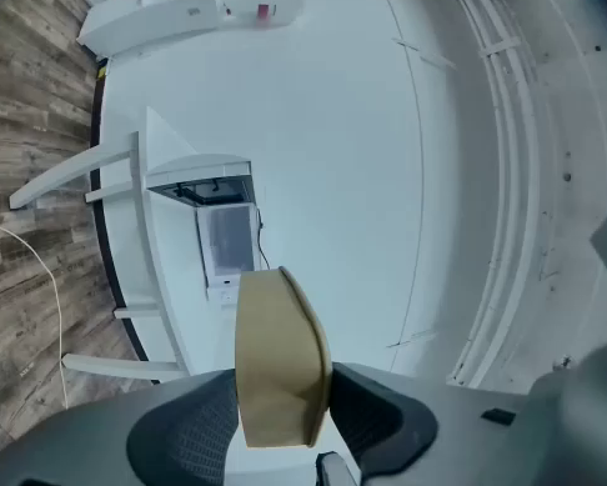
Input: Which sits closer to the camera, the spot at 340,179 or the spot at 412,286, in this frame?
Output: spot at 340,179
Input: What is the Euclidean distance between the spot at 380,164 and the spot at 335,143, in centimetres? Just the number.
Output: 34.3
Input: Distance of the spot at 436,276 from camera < 70 cm?
Output: No
